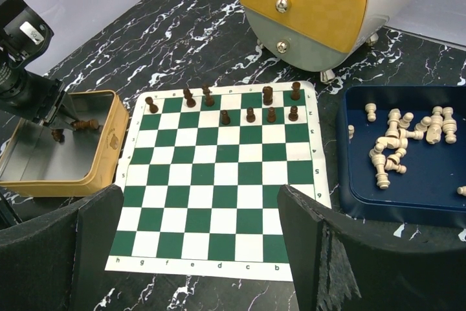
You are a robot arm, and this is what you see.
**Question:** How far apart are the fingertips and the small pawn near (449, 122)?
1) 251 mm 2) 747 mm 3) 433 mm 4) 1289 mm
**Answer:** 3) 433 mm

**Question:** Give the distance from the end effector fingertips to the toppled pawn near (154, 108).
1) 215 mm 2) 405 mm
**Answer:** 2) 405 mm

